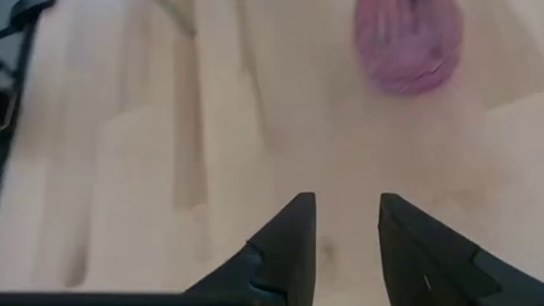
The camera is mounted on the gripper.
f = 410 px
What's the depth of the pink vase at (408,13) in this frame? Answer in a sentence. The depth is 22.0 centimetres.
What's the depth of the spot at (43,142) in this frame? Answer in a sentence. The depth is 36.6 centimetres.
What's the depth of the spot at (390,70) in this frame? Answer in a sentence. The depth is 25.5 centimetres.
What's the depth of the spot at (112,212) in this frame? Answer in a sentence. The depth is 30.6 centimetres.
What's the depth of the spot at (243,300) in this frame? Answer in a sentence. The depth is 3.6 centimetres.
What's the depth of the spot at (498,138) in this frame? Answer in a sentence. The depth is 22.7 centimetres.
